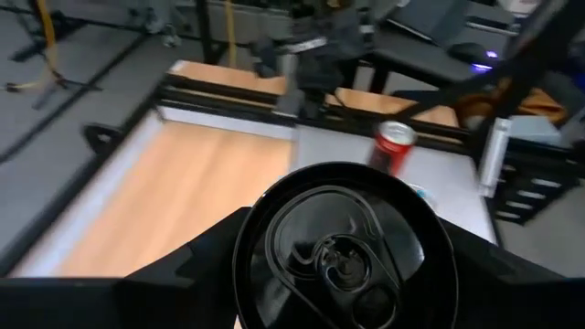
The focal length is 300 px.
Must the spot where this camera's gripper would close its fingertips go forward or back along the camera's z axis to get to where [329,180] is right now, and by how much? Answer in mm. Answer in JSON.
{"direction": "back", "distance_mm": 29}

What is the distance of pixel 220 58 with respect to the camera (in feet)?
8.235

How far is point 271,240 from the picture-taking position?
0.076 metres

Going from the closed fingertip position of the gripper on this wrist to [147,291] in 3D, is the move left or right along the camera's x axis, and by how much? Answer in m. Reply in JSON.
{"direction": "left", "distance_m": 0.031}

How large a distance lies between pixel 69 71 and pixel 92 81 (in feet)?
0.856

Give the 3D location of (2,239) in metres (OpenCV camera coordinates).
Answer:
(-1.317, 0.327, 1.319)

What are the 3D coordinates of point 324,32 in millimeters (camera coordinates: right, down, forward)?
(40, -181, 397)

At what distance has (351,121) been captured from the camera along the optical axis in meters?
0.674

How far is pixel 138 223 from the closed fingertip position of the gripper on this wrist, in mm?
278

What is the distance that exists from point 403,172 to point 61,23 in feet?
11.219

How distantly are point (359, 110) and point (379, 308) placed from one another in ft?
2.185

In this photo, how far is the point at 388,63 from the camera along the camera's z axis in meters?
0.834

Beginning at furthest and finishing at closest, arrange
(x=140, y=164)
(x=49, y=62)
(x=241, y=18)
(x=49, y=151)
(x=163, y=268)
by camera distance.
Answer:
(x=241, y=18) → (x=49, y=62) → (x=49, y=151) → (x=140, y=164) → (x=163, y=268)

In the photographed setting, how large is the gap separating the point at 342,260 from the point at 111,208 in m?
0.335

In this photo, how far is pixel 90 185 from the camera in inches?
20.54

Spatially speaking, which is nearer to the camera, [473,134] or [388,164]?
[388,164]

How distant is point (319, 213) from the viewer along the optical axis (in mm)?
77

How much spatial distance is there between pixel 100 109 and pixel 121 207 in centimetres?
201.6

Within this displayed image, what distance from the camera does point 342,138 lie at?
65.5 cm

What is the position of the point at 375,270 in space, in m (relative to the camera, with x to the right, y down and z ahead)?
(0.020, 0.025, 0.072)

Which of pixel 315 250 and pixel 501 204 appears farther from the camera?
pixel 501 204

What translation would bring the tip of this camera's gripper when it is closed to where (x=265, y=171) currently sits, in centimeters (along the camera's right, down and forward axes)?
(-4.8, -1.4, 27.3)

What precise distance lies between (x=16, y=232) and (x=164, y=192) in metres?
1.523

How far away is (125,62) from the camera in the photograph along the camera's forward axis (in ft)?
7.723

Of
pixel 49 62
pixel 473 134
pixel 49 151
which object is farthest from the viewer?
pixel 49 62

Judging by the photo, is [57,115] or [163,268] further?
[57,115]

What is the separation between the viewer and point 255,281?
0.246 ft
